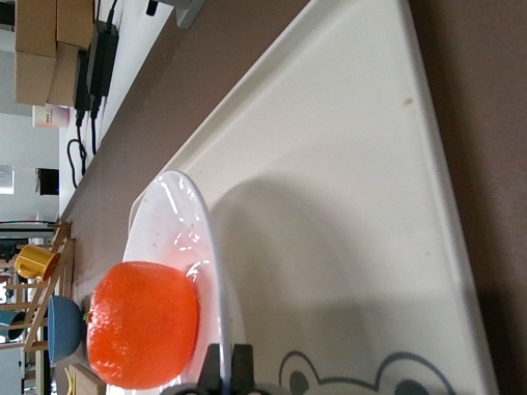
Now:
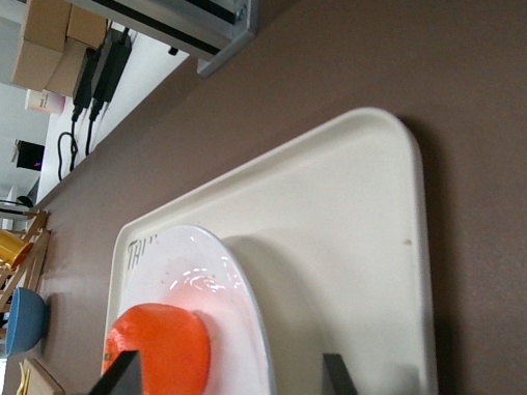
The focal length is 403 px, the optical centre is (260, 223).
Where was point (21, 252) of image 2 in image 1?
[49, 263]
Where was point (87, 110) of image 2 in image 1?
[89, 111]
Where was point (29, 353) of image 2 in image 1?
[72, 357]
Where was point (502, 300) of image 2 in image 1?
[524, 124]
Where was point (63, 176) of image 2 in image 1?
[78, 183]
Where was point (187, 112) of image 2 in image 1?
[175, 71]
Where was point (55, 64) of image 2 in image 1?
[51, 72]
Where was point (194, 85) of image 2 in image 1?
[178, 43]
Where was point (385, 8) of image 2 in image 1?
out of view
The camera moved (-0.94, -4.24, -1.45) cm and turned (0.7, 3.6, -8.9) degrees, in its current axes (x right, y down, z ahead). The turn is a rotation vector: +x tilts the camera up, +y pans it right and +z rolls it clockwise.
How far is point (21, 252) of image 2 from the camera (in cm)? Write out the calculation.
In image 1: (49, 263)
Lens distortion: small
Without the rotation = (49, 263) rotated by (-0.7, -3.6, 8.9) degrees = (11, 233)
Parallax in y = 233 - 252 = -19 px
Pixels from centre = 233 - 223 = 10 px
Depth = (focal length * move down - pixels from centre * move ahead) / parallax = (403 * (-4.24) - 10 * (-1.45)) / (-19) = (-1708.72 - (-14.5)) / (-19) = -1694.22 / (-19) = 89.2 cm
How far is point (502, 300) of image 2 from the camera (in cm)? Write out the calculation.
In image 1: (524, 124)
Lens distortion: small
Without the rotation = (524, 124) rotated by (-0.7, -3.6, 8.9) degrees = (500, 171)
Parallax in y = 171 - 300 = -129 px
Pixels from centre = 171 - 223 = -52 px
Depth = (focal length * move down - pixels from centre * move ahead) / parallax = (403 * (-4.24) - (-52) * (-1.45)) / (-129) = (-1708.72 - 75.4) / (-129) = -1784.12 / (-129) = 13.8 cm
